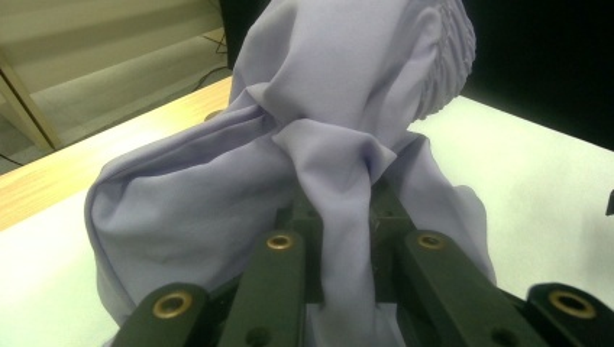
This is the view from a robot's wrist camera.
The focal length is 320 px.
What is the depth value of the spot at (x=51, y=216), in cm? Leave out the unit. 25.6
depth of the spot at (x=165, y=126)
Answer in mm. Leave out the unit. 380
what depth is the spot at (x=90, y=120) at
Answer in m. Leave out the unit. 1.296
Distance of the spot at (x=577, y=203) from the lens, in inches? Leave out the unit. 12.2
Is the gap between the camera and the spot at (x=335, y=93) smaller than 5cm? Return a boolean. false
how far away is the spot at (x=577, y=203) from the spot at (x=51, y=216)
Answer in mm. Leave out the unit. 481
